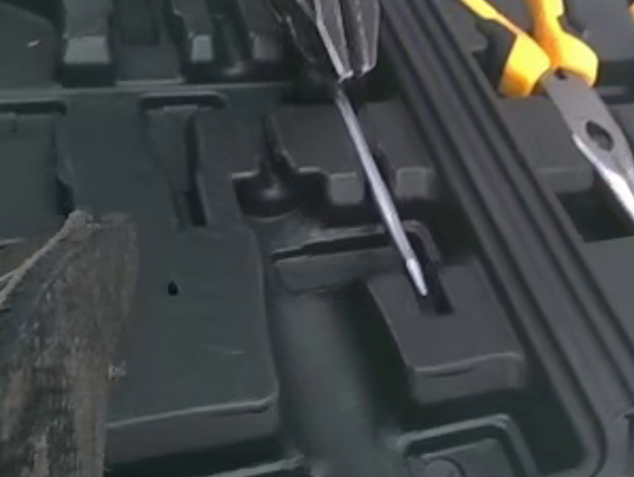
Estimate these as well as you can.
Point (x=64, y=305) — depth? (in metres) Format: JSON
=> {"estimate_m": 0.080}
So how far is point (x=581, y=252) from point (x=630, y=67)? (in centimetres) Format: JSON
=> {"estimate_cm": 11.0}
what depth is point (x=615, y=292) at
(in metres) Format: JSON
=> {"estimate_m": 0.205}
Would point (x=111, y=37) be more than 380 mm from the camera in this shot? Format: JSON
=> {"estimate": false}
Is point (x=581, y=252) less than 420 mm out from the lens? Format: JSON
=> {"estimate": true}
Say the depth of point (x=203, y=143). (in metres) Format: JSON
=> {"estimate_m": 0.220}
